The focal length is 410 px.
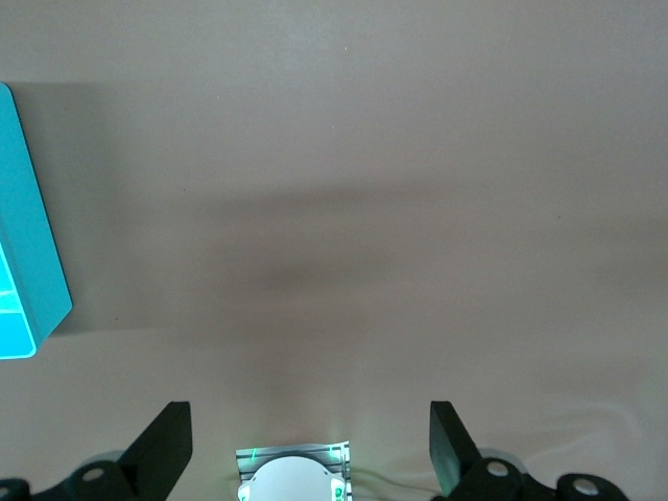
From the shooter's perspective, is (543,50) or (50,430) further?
(50,430)

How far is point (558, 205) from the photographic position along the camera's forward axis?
1.866 feet

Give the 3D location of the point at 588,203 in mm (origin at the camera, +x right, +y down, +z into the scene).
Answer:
(357, -74, 571)

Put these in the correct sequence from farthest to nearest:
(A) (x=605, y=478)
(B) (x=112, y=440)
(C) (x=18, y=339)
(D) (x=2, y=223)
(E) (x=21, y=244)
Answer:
(A) (x=605, y=478) > (B) (x=112, y=440) > (C) (x=18, y=339) > (E) (x=21, y=244) > (D) (x=2, y=223)

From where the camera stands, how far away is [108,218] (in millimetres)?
534

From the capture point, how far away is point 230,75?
0.481 meters

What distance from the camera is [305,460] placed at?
69.0 centimetres

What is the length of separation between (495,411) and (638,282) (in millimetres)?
311

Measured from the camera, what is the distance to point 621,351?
2.206 ft

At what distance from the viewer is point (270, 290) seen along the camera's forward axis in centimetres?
58.8

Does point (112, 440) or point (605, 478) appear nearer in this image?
point (112, 440)

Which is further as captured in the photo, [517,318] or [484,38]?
[517,318]

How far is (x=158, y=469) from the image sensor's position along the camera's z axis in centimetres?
12.3

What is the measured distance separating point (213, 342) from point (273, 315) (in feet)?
0.341

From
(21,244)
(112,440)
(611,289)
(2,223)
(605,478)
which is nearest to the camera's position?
(2,223)

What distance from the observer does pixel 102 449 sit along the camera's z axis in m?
0.674

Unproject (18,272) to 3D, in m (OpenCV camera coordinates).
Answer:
(-0.363, 0.021, 0.457)

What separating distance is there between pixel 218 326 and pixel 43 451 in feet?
1.267

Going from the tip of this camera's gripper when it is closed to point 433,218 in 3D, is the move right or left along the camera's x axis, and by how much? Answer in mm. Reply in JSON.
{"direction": "right", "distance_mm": 145}

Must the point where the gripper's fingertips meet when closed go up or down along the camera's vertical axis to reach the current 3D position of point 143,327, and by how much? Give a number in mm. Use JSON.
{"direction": "down", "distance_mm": 45}

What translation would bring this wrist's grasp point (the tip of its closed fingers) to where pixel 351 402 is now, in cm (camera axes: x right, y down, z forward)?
(3.4, 18.3, 50.8)

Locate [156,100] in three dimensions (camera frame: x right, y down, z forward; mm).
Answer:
(-219, -186, 485)

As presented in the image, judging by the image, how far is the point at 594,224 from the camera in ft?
1.917

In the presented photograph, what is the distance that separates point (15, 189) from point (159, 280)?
7.72 inches

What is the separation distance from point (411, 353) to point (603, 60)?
477 millimetres

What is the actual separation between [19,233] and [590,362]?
33.42 inches

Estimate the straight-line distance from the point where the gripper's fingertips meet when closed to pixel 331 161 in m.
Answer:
0.405
